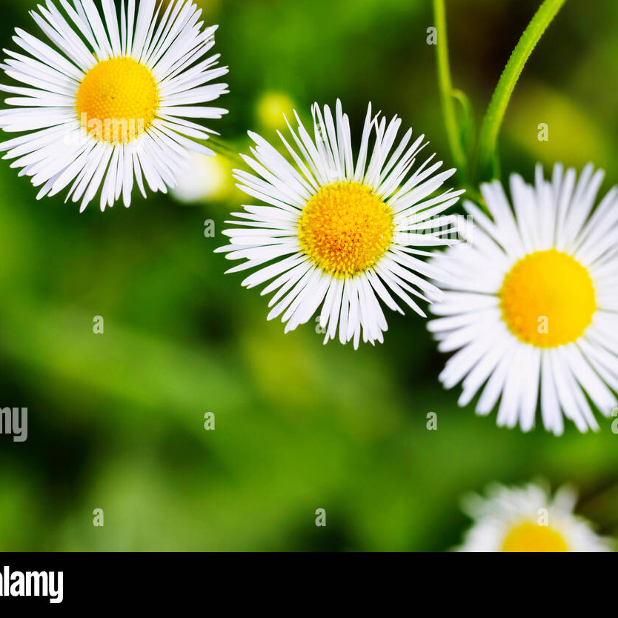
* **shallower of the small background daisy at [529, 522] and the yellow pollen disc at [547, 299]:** The yellow pollen disc
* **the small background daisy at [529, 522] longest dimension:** 1.4 cm
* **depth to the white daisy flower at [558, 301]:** 7.2 cm
